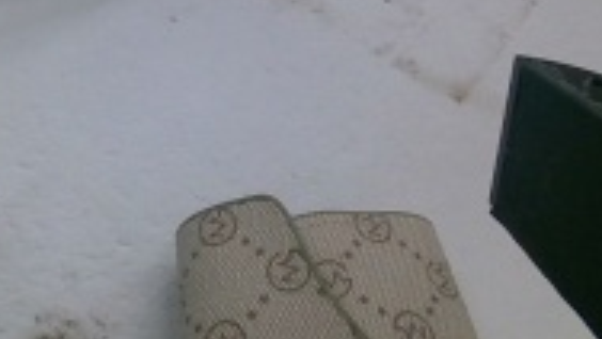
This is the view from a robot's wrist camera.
Input: camera to pixel (171, 324) distance pls
Output: I'd say 15.8 centimetres.
Input: From this vantage point, how far off is pixel (30, 324)?
Output: It's 15.0 centimetres away.
Input: How far away does pixel (449, 110) sit from the point where this was shot?
Output: Looks like 21.8 centimetres.
